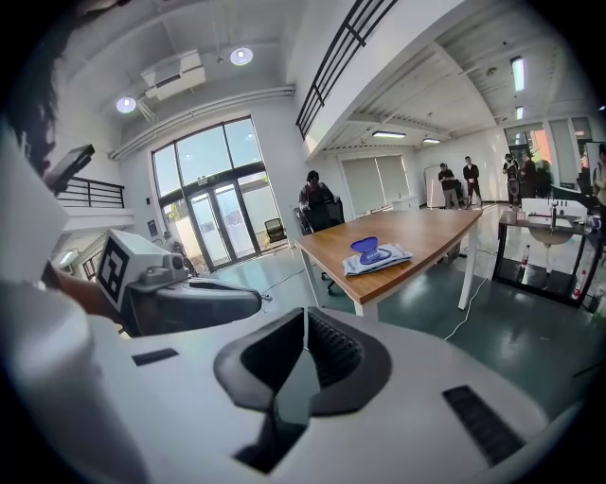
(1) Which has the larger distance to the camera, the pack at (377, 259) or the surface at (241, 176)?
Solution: It would be the surface at (241, 176).
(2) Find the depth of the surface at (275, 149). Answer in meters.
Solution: The surface at (275, 149) sits about 3.770 m away.
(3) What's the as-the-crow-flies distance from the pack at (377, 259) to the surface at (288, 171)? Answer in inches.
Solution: About 161.9 in apart.
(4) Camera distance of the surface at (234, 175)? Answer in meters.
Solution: Roughly 3.891 m.
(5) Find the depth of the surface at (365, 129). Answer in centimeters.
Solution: The camera is 292.2 cm from the surface at (365, 129).
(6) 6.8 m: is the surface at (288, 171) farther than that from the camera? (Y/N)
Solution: N.
